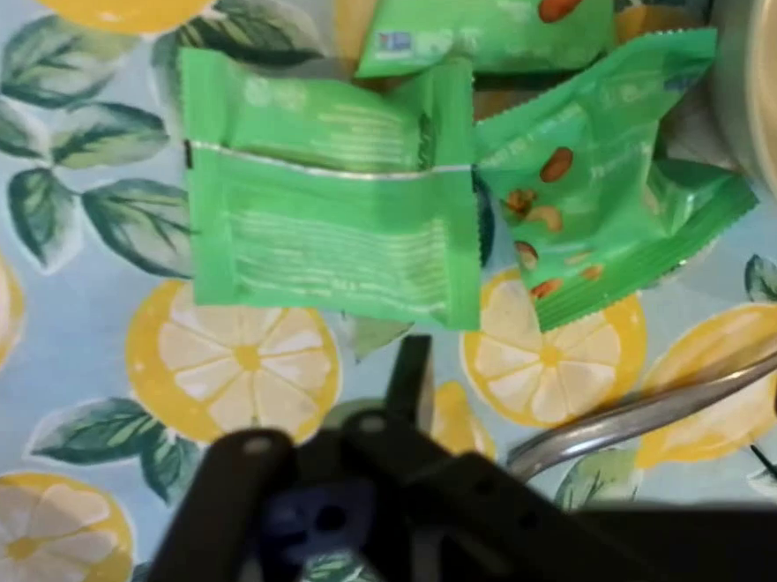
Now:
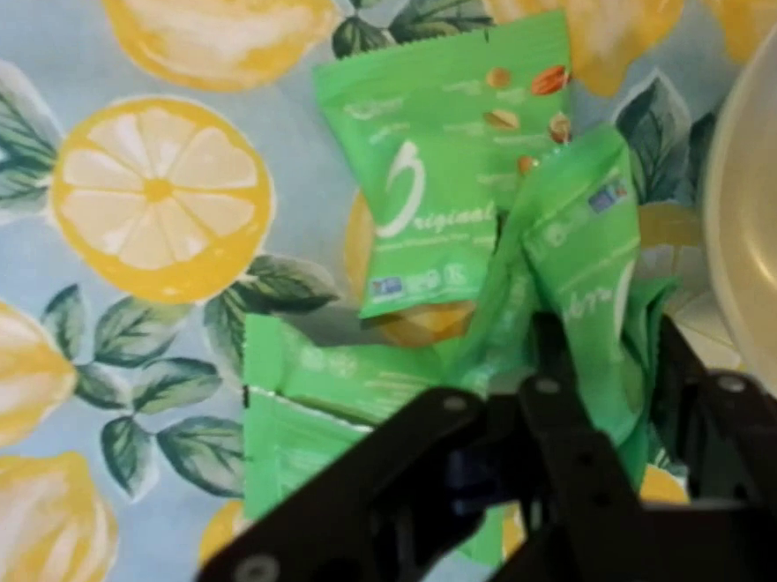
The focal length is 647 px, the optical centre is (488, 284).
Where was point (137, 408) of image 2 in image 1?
[57, 160]
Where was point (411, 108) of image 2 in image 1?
out of view
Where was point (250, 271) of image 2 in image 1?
[217, 6]
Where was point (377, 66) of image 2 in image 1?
out of view
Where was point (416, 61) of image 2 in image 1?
out of view
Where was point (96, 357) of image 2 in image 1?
[3, 89]
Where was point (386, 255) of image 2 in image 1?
[400, 2]
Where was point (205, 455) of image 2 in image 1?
[141, 225]
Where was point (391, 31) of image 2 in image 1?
out of view
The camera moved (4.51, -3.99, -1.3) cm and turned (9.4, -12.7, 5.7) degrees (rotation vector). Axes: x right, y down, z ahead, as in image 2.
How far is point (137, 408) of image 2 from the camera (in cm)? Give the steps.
Match in image 1: (57, 160)
Lens distortion: small
Corrected for the turn = (57, 160) rotated by (-9.4, 12.7, -5.7) degrees = (240, 307)
Shift in x = 240 − 137 = 103 px
Pixels from centre = 240 − 488 = -248 px
Depth = (focal length × move right − pixels from centre × move ahead) / shift = (647 × 4.51 − (-248) × (-1.3)) / 103 = (2917.97 − 322.4) / 103 = 2595.57 / 103 = 25.2 cm
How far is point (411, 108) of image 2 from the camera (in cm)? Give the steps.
Match in image 1: out of view, so can't triangulate
Depth ≈ 21.4 cm
